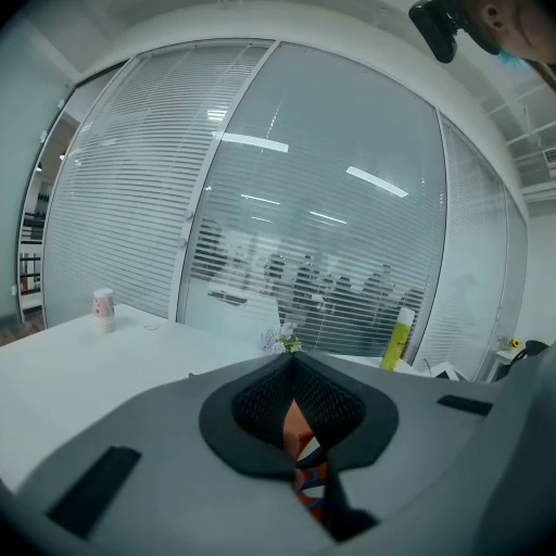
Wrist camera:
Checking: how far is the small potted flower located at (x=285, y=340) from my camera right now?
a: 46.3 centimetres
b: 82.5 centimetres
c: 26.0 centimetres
a
